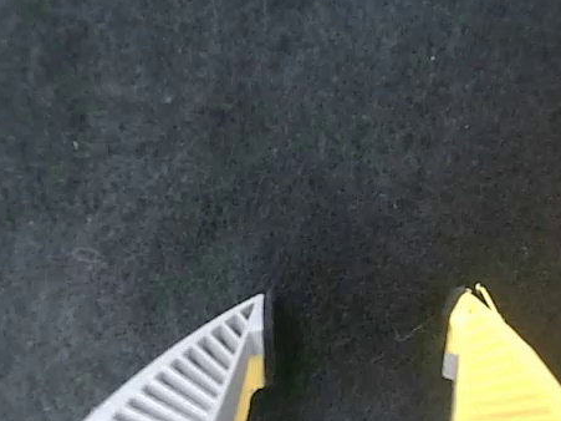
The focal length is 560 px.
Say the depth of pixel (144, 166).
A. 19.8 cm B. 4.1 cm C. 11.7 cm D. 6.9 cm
C. 11.7 cm

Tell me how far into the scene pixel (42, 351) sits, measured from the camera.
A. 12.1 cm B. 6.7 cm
A. 12.1 cm

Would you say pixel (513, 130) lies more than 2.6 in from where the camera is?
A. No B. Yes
B. Yes

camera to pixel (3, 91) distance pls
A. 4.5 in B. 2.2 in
A. 4.5 in

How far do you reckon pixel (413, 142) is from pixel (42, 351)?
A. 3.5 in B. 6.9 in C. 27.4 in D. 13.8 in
A. 3.5 in

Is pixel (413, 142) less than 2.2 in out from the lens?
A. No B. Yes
A. No

